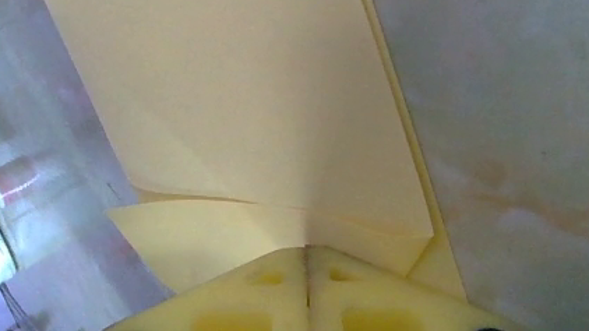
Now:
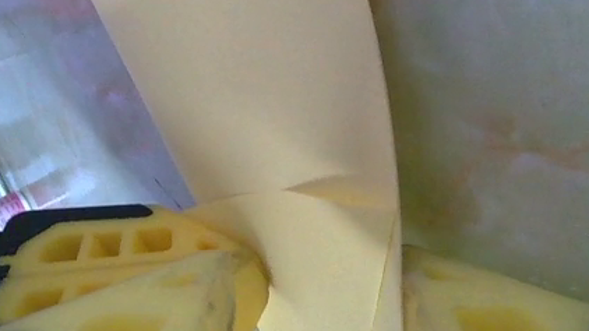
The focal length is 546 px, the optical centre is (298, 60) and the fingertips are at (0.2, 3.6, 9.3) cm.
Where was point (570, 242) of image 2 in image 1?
[566, 319]
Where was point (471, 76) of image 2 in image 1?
[453, 109]
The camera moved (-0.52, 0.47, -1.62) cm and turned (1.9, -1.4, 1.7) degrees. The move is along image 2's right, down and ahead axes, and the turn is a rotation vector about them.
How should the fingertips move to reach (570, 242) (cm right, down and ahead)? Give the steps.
In image 1: (566, 319)
Lens distortion: small
Without the rotation = (566, 319) rotated by (-1.9, 1.4, -1.7) degrees = (595, 336)
Shift in y = 336 − 242 = 94 px
Pixels from centre = 336 − 60 = 276 px
Depth = (focal length × move down − pixels from centre × move ahead) / shift = (546 × 0.47 − 276 × (-1.62)) / 94 = (256.62 − (-447.12)) / 94 = 703.74 / 94 = 7.5 cm
Right of the camera = (x − centre x) × depth / focal length = (570 − 298) × 7.5 / 546 = 3.7 cm
Down from the camera = (y − centre y) × depth / focal length = (242 − 60) × 7.5 / 546 = 2.5 cm
Offset = (right, down, depth) − fingertips = (3.7, 2.5, 7.5) − (0.2, 3.6, 9.3) = (3.5, -1.1, -1.8) cm
Is that point where the fingertips would close? maybe
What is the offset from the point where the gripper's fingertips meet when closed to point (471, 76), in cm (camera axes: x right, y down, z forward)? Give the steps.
In image 1: (453, 109)
Lens distortion: small
Without the rotation = (453, 109) rotated by (-1.9, 1.4, -1.7) degrees = (470, 123)
Shift in y = 123 − 76 = 47 px
Pixels from centre = 123 − 60 = 63 px
Depth = (focal length × move down − pixels from centre × move ahead) / shift = (546 × 0.47 − 63 × (-1.62)) / 47 = (256.62 − (-102.06)) / 47 = 358.68 / 47 = 7.6 cm
Right of the camera = (x − centre x) × depth / focal length = (471 − 298) × 7.6 / 546 = 2.4 cm
Down from the camera = (y − centre y) × depth / focal length = (76 − 60) × 7.6 / 546 = 0.2 cm
Offset = (right, down, depth) − fingertips = (2.4, 0.2, 7.6) − (0.2, 3.6, 9.3) = (2.2, -3.4, -1.7) cm
Is that point where the fingertips would close? no
